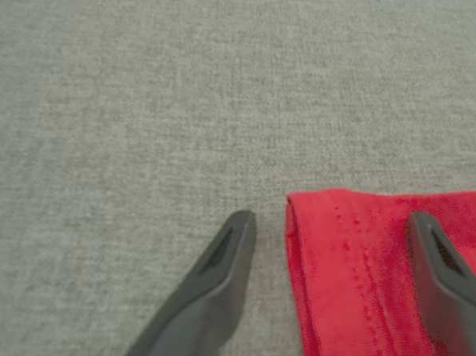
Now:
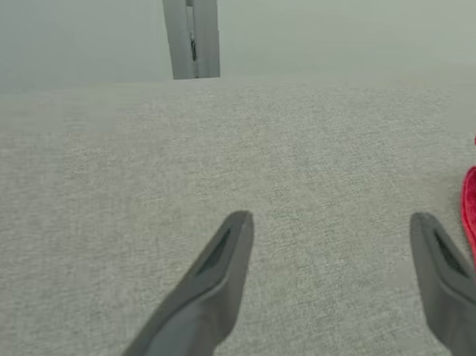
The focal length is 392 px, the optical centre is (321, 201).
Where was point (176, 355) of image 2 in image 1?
on the gripper
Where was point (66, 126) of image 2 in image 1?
[387, 34]
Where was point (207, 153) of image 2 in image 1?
out of view
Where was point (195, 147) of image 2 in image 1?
out of view
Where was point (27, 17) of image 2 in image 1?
out of view
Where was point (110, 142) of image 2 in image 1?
out of view
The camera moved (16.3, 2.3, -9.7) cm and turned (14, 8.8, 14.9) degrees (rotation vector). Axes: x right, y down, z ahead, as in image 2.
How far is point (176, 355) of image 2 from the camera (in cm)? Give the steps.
Match in image 1: it moves with the camera, so can't triangulate
Depth by eye ≈ 6.5 cm
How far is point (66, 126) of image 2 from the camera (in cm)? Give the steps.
Match in image 1: (387, 34)
Lens distortion: small
Corrected for the turn = (387, 34) rotated by (-14, -8.8, -14.9) degrees = (294, 136)
Parallax in x = 294 − 66 = 228 px
Pixels from centre = 294 − 321 = -27 px
Depth = (focal length × move right − pixels from centre × move ahead) ÷ parallax = (392 × 16.3 − (-27) × (-9.7)) ÷ 228 = (6389.6 − 261.9) ÷ 228 = 6127.7 ÷ 228 = 26.9 cm
